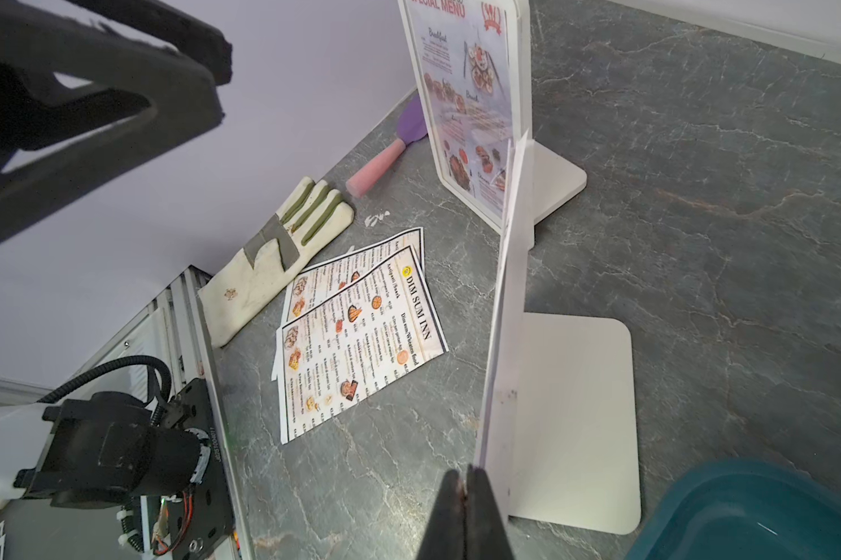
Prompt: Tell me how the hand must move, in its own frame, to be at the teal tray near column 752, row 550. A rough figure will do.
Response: right by 180 mm, then down by 158 mm, then forward by 79 mm

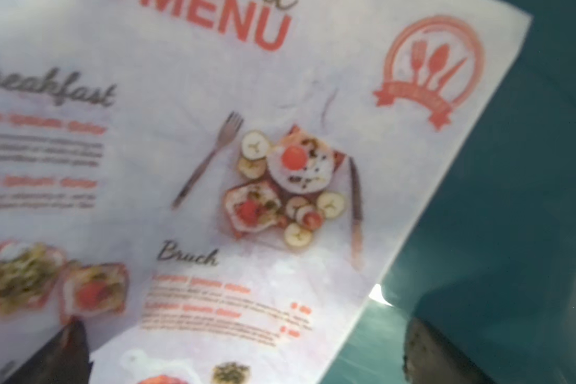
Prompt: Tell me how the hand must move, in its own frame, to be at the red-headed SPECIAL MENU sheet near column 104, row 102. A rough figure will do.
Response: left by 34 mm, then up by 59 mm, then forward by 16 mm

